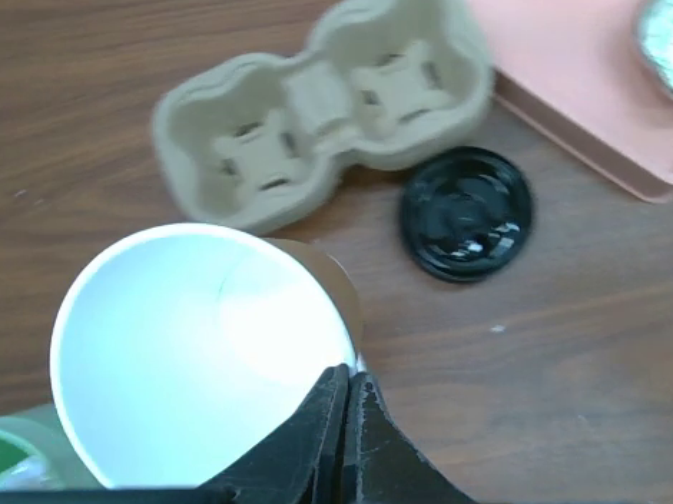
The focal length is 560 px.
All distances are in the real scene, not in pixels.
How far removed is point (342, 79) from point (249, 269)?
0.758 feet

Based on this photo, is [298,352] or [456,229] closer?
[298,352]

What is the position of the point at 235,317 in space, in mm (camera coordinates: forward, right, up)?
(182, -32, -21)

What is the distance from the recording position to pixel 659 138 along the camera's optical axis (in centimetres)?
38.4

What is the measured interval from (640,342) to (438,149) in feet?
0.672

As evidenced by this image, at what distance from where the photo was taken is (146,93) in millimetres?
456

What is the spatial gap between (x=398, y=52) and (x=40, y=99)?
0.288m

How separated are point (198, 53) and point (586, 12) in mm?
293

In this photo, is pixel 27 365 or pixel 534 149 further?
pixel 27 365

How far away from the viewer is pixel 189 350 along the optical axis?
17.6 centimetres

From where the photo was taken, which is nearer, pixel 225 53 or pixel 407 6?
pixel 407 6

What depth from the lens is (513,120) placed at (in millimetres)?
415

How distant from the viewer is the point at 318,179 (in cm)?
35.3

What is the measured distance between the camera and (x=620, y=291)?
392mm

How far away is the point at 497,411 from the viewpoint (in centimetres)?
39.6

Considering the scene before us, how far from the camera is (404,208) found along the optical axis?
0.378m

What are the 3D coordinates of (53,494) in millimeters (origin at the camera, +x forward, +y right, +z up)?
(34, -17, -15)

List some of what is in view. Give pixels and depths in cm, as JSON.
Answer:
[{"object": "lid", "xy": [468, 214], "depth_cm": 38.3}]
